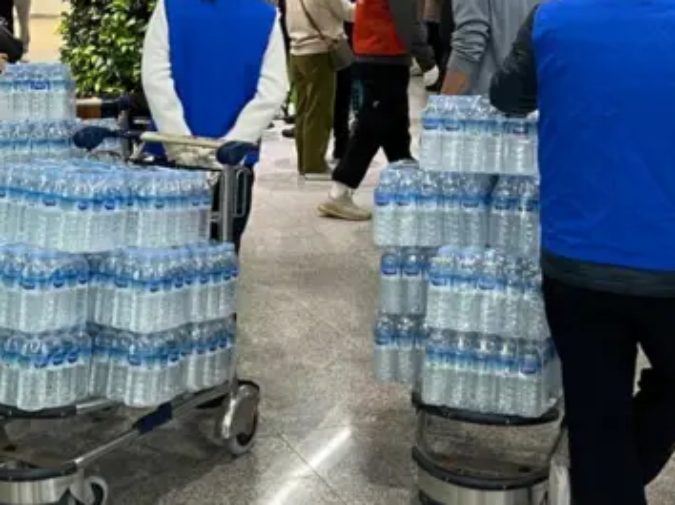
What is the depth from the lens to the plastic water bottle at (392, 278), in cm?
335.0
